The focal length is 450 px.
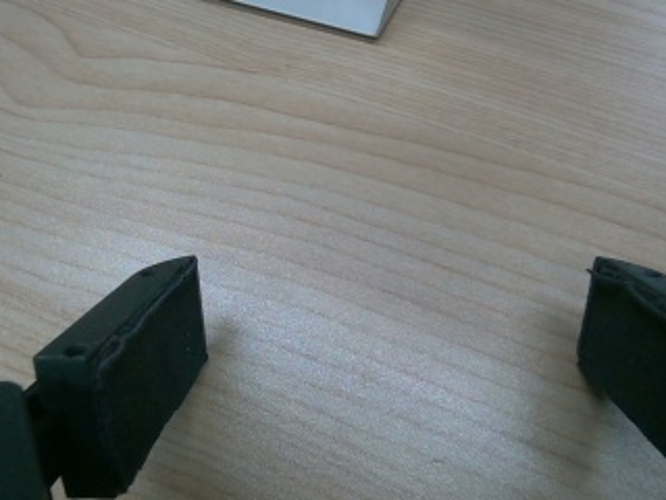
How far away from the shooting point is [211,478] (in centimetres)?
9.2

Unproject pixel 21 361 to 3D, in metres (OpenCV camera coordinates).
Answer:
(-0.070, 0.025, 0.105)

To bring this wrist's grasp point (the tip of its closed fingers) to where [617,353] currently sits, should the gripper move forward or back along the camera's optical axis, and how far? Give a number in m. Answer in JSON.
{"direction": "back", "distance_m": 0.037}

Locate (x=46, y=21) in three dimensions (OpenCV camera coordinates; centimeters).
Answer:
(-9.7, -7.8, 15.7)

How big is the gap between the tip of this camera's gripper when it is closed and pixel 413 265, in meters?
0.007

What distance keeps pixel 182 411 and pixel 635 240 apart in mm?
115

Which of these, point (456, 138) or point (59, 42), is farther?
point (59, 42)

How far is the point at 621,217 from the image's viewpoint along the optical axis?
11.3 cm

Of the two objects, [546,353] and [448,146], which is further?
[448,146]

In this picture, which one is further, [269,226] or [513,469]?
[269,226]

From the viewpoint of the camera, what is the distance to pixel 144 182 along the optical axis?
126mm

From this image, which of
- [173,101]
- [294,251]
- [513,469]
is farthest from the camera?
[173,101]

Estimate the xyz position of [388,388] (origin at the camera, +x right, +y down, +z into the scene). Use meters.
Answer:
(0.012, 0.030, 0.098)

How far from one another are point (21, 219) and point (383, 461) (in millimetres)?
110

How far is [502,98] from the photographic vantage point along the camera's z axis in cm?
13.2

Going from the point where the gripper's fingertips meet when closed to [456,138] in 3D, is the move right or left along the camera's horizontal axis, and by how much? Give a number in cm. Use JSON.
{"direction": "right", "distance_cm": 2.1}

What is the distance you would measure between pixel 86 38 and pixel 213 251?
0.312ft

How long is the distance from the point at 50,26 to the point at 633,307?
188 millimetres

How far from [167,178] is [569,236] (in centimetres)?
10.7

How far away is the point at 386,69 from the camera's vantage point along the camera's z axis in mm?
140

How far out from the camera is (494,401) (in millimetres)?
95

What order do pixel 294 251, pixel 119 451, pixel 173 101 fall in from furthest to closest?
pixel 173 101 > pixel 294 251 > pixel 119 451

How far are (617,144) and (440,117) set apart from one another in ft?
0.16

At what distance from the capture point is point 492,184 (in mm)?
119

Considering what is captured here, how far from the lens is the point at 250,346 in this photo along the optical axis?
10.3 centimetres

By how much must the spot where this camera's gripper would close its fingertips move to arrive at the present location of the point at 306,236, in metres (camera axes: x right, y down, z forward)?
(-0.020, -0.010, 0.004)

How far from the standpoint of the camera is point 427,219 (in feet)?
0.38
